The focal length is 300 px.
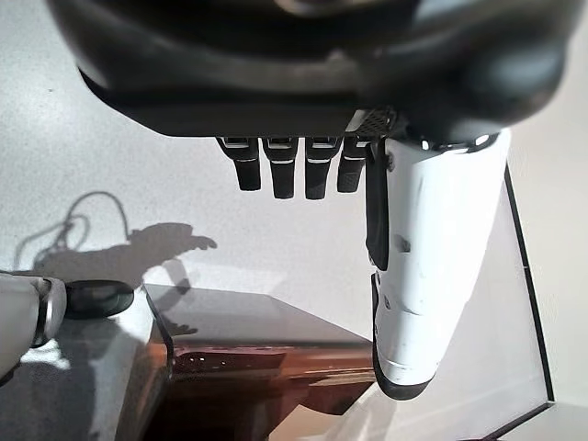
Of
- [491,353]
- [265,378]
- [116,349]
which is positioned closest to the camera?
[265,378]

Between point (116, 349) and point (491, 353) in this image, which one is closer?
point (116, 349)

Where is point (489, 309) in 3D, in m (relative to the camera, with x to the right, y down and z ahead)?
(0.803, 0.394, 1.259)

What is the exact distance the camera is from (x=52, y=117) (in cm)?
55.6

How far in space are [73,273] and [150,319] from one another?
0.154m

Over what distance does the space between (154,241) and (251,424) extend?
414 millimetres

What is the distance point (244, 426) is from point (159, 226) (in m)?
0.430

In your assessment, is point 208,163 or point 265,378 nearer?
point 265,378

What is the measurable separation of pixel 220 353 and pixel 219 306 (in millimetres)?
196

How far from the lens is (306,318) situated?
471 millimetres

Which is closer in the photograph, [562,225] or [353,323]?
[353,323]

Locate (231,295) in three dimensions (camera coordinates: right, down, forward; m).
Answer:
(-0.140, 0.158, 0.594)

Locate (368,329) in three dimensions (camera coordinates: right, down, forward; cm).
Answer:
(19.8, 32.8, 86.2)

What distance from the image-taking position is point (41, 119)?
54.6 cm

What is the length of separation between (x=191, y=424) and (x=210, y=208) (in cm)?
46.7

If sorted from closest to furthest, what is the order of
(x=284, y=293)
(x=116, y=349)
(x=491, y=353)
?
(x=116, y=349) < (x=284, y=293) < (x=491, y=353)

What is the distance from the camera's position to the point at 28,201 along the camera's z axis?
509 millimetres

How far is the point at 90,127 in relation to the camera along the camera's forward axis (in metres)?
0.583

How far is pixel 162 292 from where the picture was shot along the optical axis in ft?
1.672

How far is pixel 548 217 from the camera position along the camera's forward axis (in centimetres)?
138.5

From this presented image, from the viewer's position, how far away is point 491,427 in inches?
43.55

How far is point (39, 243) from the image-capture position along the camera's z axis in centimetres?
50.3

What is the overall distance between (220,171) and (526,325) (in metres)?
1.577
